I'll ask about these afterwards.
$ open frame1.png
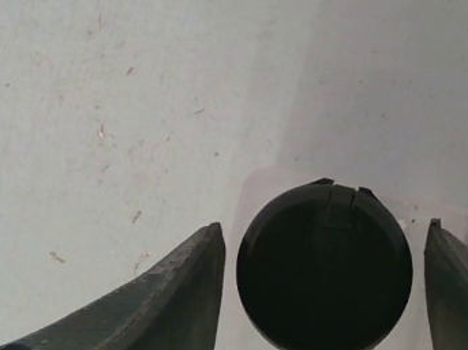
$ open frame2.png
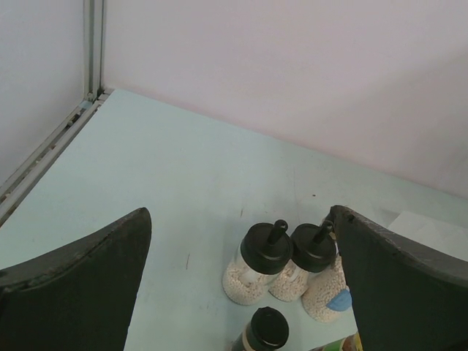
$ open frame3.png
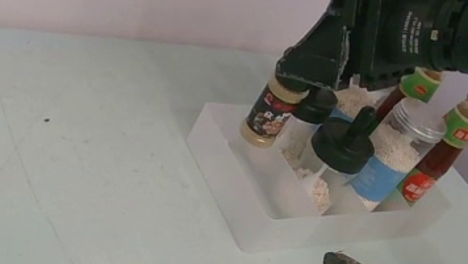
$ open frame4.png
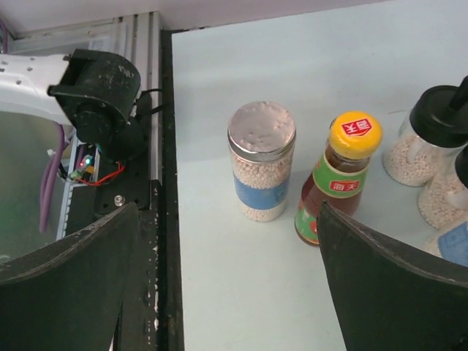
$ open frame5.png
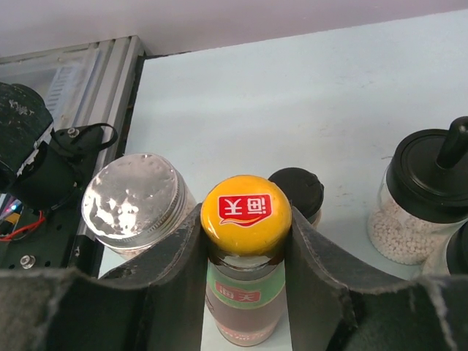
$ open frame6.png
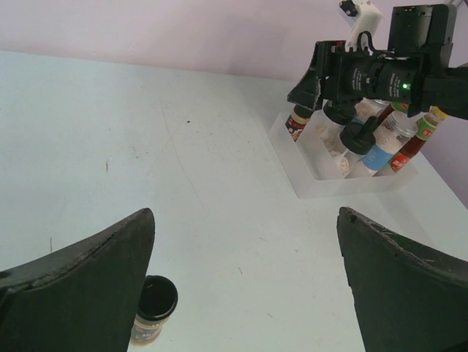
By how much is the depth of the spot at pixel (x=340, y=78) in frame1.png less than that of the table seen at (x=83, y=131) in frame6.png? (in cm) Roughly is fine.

26

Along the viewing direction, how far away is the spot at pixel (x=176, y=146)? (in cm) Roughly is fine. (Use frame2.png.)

63

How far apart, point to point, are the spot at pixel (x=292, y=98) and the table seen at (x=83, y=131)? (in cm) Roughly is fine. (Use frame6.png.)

34

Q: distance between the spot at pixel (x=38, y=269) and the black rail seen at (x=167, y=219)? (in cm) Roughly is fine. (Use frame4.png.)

33

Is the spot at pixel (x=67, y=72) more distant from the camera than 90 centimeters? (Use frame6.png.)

No

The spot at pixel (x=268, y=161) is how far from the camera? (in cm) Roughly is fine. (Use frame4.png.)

26

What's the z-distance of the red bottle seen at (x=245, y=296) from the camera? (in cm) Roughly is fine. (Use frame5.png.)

14

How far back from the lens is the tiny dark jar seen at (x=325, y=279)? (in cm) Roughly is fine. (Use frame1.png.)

13

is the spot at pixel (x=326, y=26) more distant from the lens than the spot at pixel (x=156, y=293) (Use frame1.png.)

Yes

